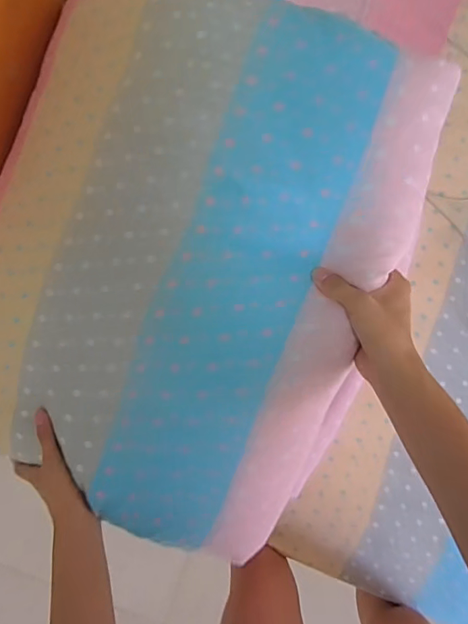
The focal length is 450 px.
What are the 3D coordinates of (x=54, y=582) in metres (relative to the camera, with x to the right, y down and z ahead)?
(-0.177, 0.257, 0.447)

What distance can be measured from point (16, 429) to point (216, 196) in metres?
0.35

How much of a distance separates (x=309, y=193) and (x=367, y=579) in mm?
717

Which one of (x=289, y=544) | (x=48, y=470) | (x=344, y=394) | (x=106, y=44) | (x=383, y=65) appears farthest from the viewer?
(x=289, y=544)

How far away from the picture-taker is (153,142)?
42.0 centimetres

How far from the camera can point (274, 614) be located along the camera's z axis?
0.70 metres

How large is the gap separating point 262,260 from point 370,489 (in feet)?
1.72

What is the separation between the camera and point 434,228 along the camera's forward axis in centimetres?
73.6

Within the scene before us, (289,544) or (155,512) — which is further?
(289,544)

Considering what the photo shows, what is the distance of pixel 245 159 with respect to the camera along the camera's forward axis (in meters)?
0.40

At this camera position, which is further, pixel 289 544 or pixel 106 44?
pixel 289 544

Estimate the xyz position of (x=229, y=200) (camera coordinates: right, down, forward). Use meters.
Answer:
(-0.007, -0.109, 0.412)

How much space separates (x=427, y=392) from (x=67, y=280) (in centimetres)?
35.2

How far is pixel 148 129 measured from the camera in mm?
420

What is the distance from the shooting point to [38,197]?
46.9cm

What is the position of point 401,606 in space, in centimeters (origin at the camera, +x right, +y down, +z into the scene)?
(26.5, 47.1, 81.4)

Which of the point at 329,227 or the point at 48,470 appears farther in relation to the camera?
the point at 48,470

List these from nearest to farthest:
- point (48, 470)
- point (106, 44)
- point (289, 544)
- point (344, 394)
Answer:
point (106, 44), point (48, 470), point (344, 394), point (289, 544)

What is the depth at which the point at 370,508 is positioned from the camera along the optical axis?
2.576 feet

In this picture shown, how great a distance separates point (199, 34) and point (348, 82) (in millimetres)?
152

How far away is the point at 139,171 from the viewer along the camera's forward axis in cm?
42.7

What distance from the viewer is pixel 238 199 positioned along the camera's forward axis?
16.19 inches

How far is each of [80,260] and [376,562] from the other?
27.87 inches
